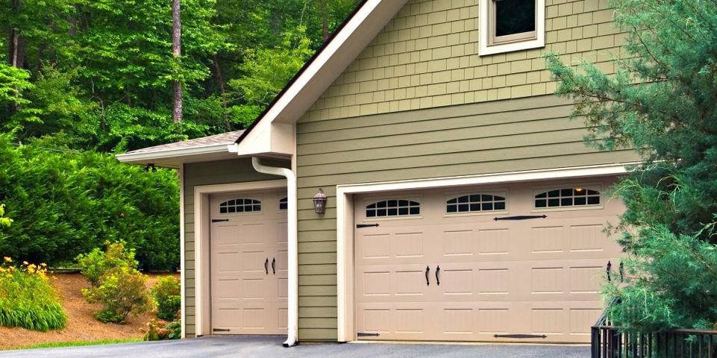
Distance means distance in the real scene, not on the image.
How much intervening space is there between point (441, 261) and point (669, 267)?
560cm

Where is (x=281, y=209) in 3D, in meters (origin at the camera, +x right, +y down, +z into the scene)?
(-1.06, 0.43, 13.70)

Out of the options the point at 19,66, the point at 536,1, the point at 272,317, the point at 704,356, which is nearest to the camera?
the point at 704,356

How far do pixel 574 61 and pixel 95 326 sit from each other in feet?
35.7

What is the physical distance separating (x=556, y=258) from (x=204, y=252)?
5.44 meters

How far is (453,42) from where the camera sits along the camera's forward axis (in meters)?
11.8

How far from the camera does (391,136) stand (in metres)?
12.3

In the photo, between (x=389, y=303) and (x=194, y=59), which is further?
(x=194, y=59)

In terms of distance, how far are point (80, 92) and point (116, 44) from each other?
1974mm

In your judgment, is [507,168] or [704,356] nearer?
[704,356]

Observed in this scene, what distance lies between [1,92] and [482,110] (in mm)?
16970

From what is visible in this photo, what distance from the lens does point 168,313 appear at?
16703 millimetres

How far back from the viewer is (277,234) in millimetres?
13734

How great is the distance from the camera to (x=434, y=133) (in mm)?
11922

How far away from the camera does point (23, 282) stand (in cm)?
1711

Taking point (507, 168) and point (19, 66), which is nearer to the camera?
point (507, 168)

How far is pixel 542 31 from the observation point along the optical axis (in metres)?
11.2

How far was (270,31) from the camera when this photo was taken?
33750mm

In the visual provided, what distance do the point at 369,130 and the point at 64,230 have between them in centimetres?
892

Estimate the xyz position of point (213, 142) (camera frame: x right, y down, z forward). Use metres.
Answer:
(-2.04, -0.52, 13.91)

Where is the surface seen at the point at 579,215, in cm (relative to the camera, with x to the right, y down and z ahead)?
(248, 41, 1112)

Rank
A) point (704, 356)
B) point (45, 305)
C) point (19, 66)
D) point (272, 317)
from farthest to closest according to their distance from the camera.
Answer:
point (19, 66), point (45, 305), point (272, 317), point (704, 356)

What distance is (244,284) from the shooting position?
554 inches
